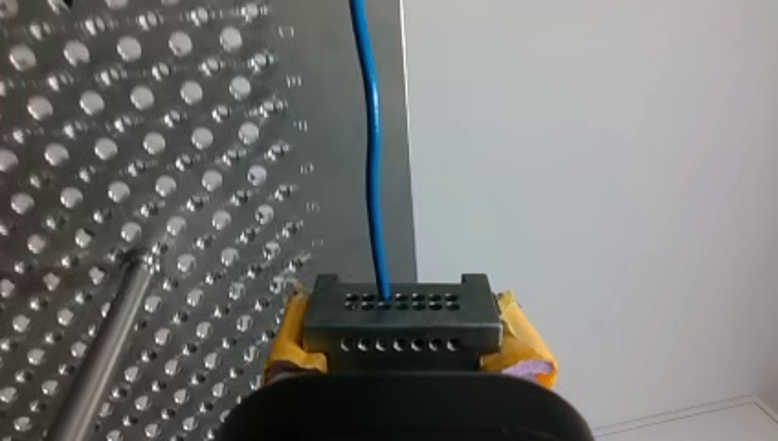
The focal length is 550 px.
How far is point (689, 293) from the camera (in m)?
1.237
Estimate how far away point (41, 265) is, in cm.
25.4
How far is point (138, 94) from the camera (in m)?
0.230
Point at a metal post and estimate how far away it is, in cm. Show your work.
Pixel: (109, 346)
Edge pixels: (92, 345), (119, 356)
Apparent size = √((119 - 92)² + (356 - 345)²) = 29 px
True size ≈ 1.0 cm
Distance = focal length · true size / apparent size = 550 · 1.0 / 29 = 19.0 cm
